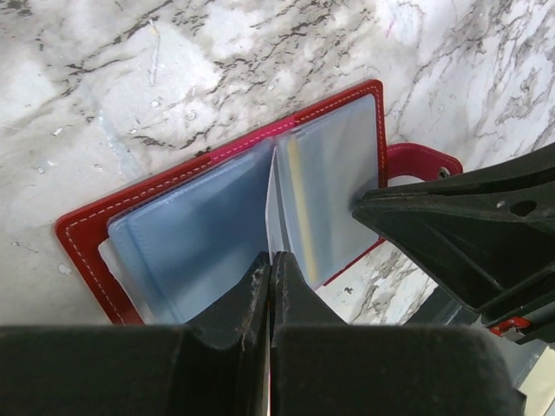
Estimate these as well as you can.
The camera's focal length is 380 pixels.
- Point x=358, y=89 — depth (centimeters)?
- Approximately 18.3 cm
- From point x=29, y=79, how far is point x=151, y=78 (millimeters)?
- Approximately 34 mm
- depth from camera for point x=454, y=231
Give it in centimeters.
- Approximately 17.1 cm
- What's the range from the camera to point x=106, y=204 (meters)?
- Approximately 0.130 m
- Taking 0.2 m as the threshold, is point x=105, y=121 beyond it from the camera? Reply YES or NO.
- NO
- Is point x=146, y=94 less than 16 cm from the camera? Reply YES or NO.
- YES
